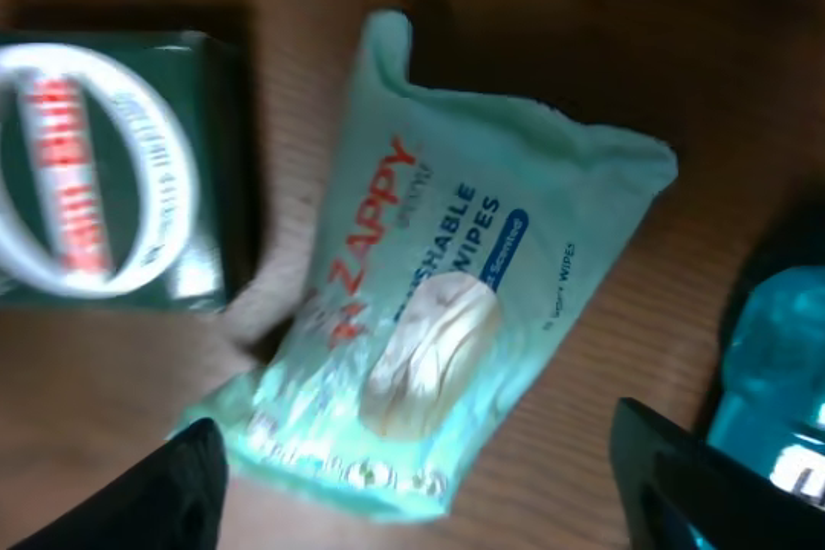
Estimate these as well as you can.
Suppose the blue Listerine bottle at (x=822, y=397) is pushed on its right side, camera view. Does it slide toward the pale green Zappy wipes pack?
yes
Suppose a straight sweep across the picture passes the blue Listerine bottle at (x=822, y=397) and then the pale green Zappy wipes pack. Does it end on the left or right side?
left
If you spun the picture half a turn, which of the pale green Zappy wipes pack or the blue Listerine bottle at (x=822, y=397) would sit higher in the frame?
the blue Listerine bottle
